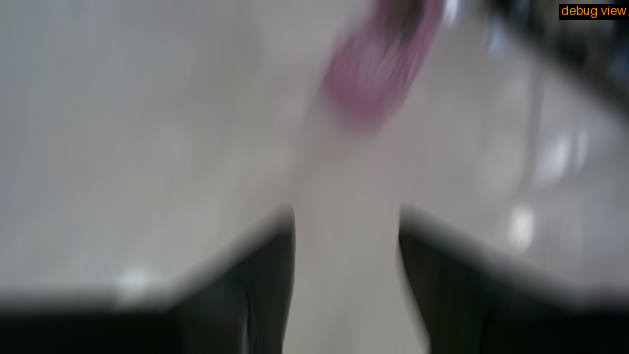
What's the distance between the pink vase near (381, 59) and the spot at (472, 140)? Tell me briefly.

approx 14.6 cm

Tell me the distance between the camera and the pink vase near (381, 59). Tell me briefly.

Maybe 23.4 cm.

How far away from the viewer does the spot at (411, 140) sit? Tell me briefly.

Depth: 28.1 cm.

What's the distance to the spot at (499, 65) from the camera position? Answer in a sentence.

It's roughly 43.6 cm from the lens.

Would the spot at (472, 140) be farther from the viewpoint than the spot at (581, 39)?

No.

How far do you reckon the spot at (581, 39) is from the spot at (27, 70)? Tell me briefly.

Around 70.2 cm.

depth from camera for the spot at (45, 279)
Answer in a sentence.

It's 13.6 cm away.

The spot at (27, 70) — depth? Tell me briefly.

Somewhere near 17.8 cm.

